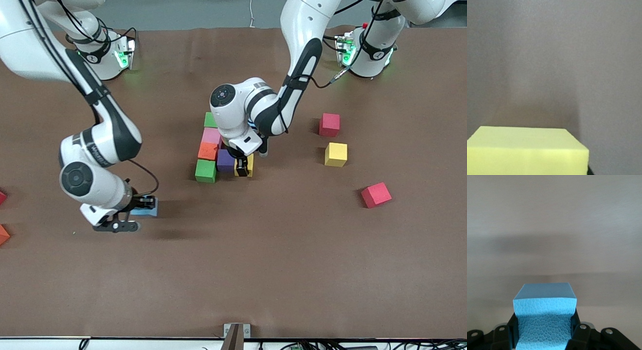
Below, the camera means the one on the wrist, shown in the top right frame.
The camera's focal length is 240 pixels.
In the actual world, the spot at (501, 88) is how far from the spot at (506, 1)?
6.5 centimeters
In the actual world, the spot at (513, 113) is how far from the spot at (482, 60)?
4.4 centimeters
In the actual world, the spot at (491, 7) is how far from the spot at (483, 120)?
8.2 centimeters
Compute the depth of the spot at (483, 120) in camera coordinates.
16.7 centimeters
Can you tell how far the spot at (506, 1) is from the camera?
17.1 centimeters
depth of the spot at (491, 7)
16.9 centimeters
